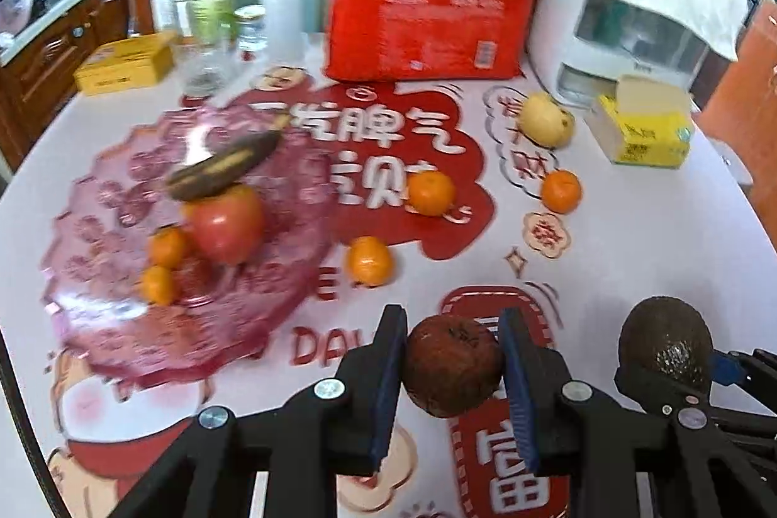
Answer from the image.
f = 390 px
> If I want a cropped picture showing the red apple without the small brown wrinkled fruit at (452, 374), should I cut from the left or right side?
Right
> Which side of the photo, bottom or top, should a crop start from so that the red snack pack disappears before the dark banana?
Top
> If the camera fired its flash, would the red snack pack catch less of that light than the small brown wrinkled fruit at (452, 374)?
Yes
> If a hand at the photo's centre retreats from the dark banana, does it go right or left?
Right
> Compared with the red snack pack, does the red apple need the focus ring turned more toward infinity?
No
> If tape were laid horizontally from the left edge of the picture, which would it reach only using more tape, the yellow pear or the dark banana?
The yellow pear
